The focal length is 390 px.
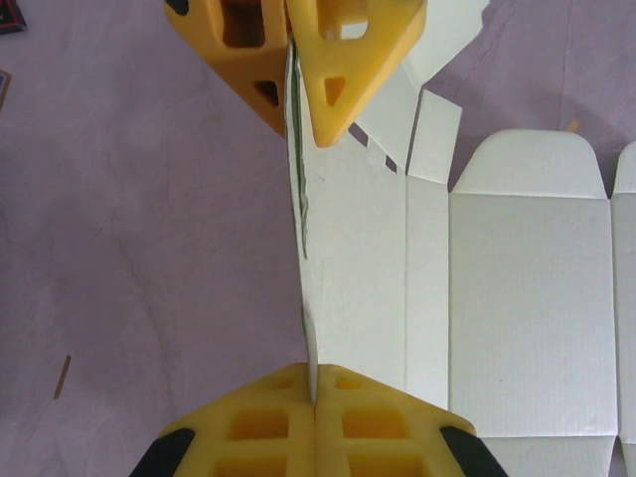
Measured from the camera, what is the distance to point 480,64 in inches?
10.48

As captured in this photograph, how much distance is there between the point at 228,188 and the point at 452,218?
0.566ft

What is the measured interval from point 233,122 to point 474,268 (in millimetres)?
213

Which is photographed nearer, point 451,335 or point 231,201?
point 451,335

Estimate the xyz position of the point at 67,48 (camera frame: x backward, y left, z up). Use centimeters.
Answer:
(-36.9, 23.4, 18.3)

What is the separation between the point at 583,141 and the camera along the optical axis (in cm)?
23.4

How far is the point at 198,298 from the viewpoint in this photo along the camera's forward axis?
1.017 ft

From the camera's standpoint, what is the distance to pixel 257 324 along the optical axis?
29.5cm

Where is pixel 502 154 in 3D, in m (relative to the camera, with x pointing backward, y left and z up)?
(-0.233, -0.114, 0.051)

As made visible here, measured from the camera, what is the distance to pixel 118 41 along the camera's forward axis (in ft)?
1.157

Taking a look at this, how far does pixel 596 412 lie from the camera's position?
0.224 meters

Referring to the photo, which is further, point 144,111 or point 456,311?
point 144,111

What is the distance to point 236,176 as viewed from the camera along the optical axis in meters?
0.310

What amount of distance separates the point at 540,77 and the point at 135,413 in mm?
392

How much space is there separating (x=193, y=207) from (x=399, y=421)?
0.280 m

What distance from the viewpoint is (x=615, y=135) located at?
0.241 meters

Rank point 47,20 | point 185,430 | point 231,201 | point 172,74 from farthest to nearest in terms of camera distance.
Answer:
point 47,20, point 172,74, point 231,201, point 185,430
